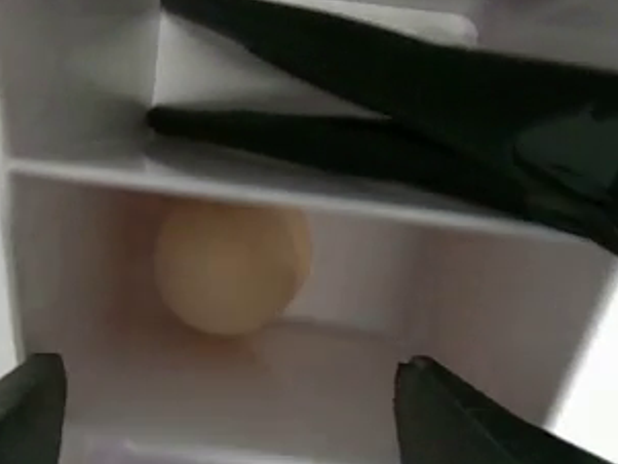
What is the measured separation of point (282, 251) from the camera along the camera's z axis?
19.0 cm

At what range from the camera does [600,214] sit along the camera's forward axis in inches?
4.35

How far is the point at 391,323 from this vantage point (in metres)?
0.24

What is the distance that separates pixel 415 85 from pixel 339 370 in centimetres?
10.2

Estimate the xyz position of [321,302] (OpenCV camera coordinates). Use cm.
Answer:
(0.3, 2.1, 23.6)

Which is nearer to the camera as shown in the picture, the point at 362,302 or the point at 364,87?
the point at 364,87

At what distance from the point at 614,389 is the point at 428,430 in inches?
5.53

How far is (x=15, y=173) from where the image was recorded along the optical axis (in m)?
0.12

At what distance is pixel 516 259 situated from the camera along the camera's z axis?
0.17m

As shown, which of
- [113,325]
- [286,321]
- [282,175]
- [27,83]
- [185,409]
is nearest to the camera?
[27,83]

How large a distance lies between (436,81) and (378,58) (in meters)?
0.01

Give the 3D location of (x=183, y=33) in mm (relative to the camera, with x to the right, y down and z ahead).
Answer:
(-35, -55, 223)

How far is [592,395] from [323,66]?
14.6cm

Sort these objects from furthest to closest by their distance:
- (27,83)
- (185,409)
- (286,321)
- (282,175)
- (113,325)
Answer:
(286,321) > (113,325) > (185,409) > (282,175) > (27,83)

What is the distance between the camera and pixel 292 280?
0.19 metres

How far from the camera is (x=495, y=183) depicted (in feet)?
0.41

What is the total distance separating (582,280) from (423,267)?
0.322 feet

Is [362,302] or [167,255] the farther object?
[362,302]

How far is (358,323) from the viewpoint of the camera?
0.24 metres

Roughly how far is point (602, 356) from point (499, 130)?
146 mm

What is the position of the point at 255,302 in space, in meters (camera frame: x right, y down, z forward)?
(-0.013, 0.017, 0.188)

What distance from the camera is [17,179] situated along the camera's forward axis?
122mm

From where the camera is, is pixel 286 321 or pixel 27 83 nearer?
pixel 27 83
